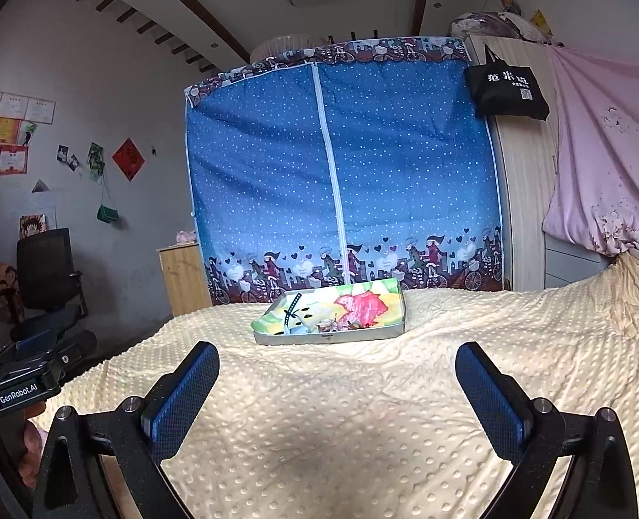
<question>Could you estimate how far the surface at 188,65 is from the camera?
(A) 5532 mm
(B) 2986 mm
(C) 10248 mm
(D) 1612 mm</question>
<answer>B</answer>
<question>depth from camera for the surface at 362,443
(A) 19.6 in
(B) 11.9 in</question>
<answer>B</answer>
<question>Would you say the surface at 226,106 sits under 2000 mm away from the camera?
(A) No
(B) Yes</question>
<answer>B</answer>
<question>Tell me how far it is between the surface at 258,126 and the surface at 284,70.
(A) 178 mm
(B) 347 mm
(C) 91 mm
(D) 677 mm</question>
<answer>B</answer>
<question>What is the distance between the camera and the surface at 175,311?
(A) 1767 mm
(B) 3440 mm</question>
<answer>A</answer>
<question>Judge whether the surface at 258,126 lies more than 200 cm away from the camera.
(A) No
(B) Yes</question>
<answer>A</answer>
